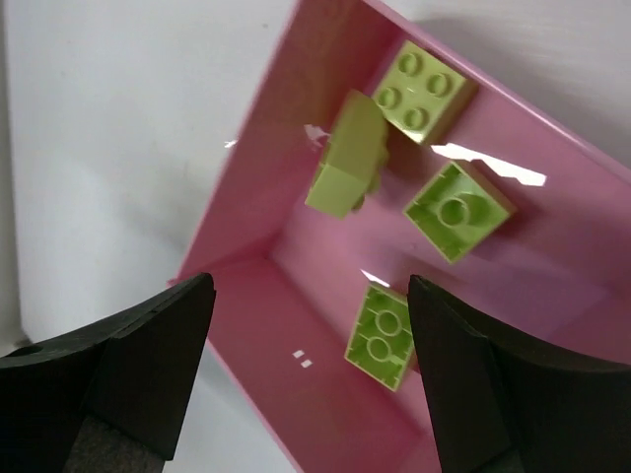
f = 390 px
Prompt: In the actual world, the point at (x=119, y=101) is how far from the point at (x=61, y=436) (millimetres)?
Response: around 339 millimetres

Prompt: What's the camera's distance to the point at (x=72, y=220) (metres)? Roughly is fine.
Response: around 0.44 metres

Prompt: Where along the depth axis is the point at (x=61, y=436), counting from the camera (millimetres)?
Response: around 66 millimetres

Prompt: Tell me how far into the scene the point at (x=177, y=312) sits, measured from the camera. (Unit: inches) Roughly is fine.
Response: around 4 inches

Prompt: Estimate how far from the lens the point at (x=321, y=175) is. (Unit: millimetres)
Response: around 160 millimetres

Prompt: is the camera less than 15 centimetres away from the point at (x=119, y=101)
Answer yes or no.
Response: no

